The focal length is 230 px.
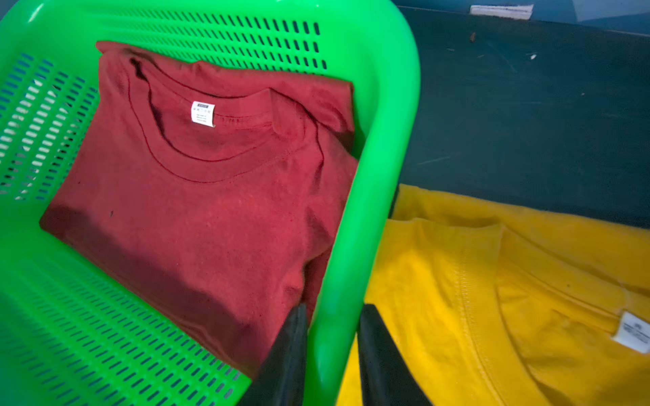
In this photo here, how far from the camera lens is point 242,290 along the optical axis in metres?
0.17

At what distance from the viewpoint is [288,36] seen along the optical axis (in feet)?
0.46

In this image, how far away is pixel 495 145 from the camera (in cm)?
17.1

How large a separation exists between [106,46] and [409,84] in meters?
0.27

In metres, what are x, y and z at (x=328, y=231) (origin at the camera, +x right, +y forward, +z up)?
(0.003, 0.148, -0.021)

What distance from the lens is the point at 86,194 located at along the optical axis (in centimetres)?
23.0

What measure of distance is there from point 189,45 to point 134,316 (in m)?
0.20

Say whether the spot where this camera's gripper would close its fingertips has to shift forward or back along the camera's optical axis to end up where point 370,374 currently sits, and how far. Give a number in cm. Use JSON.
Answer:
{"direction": "back", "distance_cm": 2.5}

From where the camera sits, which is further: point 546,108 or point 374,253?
point 546,108

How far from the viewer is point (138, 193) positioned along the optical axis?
0.692ft

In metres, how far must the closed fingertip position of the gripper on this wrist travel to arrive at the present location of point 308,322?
0.06

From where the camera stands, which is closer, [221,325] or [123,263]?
[221,325]

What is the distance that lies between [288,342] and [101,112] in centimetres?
29.6

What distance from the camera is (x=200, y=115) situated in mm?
196

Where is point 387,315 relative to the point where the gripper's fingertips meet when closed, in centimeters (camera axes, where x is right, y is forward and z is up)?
(4.2, 5.5, -2.2)

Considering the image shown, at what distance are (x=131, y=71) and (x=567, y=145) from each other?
13.95 inches

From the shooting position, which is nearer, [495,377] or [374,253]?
[374,253]

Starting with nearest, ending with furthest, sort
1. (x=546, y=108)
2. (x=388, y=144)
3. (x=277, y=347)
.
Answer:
(x=277, y=347) → (x=388, y=144) → (x=546, y=108)

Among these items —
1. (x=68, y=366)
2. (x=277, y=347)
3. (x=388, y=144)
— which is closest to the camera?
(x=277, y=347)

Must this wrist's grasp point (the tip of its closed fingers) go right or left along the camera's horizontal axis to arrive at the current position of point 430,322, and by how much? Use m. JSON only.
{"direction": "right", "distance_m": 0.068}

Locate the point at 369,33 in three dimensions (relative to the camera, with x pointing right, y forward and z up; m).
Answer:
(0.021, 0.106, 0.071)

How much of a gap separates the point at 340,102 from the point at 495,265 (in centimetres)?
13.9

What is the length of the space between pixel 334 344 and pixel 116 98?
27.8 cm

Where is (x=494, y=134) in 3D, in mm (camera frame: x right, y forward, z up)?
(130, 173, 44)

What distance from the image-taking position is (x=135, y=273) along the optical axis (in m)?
0.20

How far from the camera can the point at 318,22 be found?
12.4cm

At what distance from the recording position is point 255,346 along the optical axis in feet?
0.50
